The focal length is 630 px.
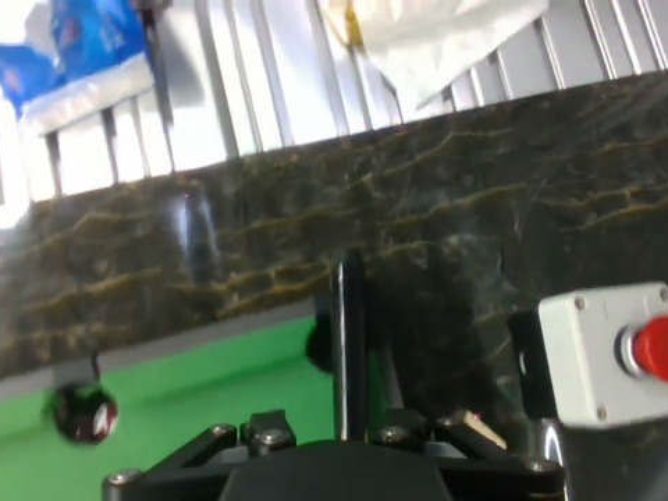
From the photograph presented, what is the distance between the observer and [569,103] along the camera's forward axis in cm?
44.8

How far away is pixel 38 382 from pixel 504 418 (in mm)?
282

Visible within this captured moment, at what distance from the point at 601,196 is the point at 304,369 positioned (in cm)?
24.2

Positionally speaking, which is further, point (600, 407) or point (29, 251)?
point (29, 251)

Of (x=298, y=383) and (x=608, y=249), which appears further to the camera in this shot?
(x=608, y=249)

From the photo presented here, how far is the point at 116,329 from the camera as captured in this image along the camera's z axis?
16.41 inches

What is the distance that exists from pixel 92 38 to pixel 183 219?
127 mm

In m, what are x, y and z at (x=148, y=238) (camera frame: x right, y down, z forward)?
(-0.125, -0.008, 0.426)

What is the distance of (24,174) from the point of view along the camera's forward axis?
0.434 meters

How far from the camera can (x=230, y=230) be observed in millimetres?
428

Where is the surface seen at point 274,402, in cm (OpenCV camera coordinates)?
(-3.4, 8.7, 36.1)

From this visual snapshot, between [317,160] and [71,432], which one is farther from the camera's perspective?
[317,160]

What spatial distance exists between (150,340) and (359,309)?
0.157 meters

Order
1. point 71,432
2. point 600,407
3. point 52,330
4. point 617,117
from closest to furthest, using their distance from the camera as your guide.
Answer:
1. point 600,407
2. point 71,432
3. point 52,330
4. point 617,117

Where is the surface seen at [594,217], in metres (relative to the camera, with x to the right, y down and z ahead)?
(0.182, -0.023, 0.436)

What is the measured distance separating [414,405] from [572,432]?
10.5 centimetres

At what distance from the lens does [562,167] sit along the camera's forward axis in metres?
0.440

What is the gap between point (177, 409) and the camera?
35.9cm

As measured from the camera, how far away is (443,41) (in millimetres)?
451

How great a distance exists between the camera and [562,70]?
17.87 inches

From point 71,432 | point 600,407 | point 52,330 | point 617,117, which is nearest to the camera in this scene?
point 600,407

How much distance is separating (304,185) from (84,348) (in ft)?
0.590

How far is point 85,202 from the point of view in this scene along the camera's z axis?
1.406 ft
